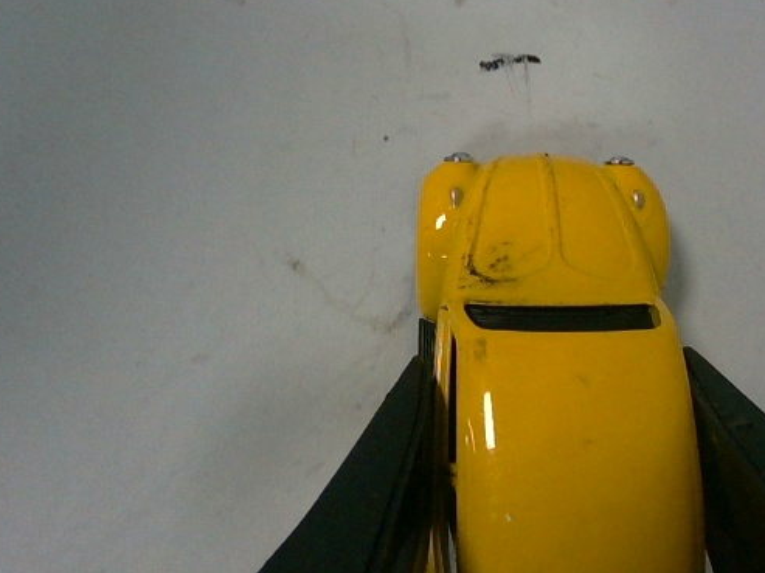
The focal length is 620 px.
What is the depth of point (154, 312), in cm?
12.3
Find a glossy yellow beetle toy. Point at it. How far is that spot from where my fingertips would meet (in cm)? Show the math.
Where the fingertips would meet: pixel (522, 373), depth ≈ 10.0 cm
Glossy yellow beetle toy: pixel (568, 475), depth ≈ 7.7 cm
Ahead = object depth − fingertip depth = 7.7 − 10.0 = -2.3 cm
Right of the fingertips ≈ 0.4 cm
Down from the fingertips ≈ 0.8 cm
Distance = √(ahead² + right² + down²) = √((-2.3)² + 0.4² + 0.8²) = 2.5 cm
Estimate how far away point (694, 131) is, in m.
0.151
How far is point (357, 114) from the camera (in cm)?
14.4
